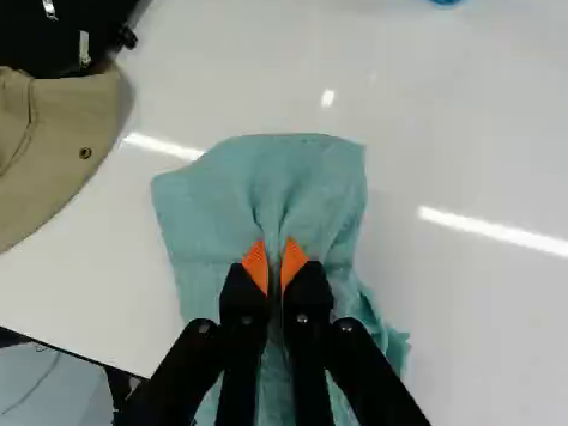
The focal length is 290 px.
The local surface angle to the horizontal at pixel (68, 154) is 5 deg.
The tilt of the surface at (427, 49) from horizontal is 0 deg.
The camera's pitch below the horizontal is 72 deg.
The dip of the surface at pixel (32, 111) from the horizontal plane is 48 deg.
